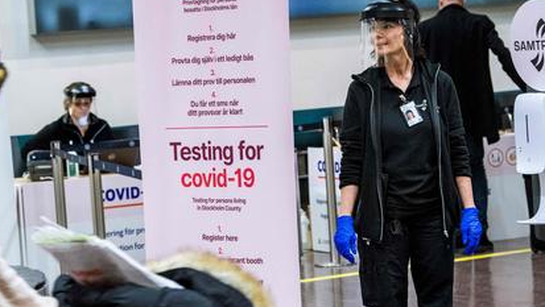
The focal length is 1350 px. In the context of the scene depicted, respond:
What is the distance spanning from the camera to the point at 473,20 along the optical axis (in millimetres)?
10827

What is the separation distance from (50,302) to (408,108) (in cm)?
281

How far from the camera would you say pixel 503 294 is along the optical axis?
9.13 meters

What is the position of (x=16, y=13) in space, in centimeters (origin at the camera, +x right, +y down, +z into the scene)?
(-241, -132, 1274)

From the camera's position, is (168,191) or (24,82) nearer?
(168,191)

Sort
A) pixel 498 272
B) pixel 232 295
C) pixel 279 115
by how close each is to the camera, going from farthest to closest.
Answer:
pixel 498 272
pixel 279 115
pixel 232 295

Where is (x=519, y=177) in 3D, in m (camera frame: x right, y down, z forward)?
(2.14, 0.21, 11.77)

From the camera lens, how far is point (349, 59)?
14.2 metres

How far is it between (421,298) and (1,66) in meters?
2.88

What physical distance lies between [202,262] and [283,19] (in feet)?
6.97

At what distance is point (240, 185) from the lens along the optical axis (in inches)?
223

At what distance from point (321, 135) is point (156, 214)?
21.4 feet

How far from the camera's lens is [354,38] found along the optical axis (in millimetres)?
14248

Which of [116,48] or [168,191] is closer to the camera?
[168,191]

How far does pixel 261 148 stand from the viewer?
559cm

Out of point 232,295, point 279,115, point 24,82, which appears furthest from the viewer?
point 24,82

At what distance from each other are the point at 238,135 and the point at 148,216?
0.64 meters

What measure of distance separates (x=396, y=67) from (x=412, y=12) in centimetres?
26

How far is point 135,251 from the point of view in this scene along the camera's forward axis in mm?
10381

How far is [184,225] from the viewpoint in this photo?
5856 millimetres

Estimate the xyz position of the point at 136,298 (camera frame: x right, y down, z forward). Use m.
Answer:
(-0.33, 0.35, 3.30)

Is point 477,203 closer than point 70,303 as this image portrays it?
No

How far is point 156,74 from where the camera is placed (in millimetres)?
5826
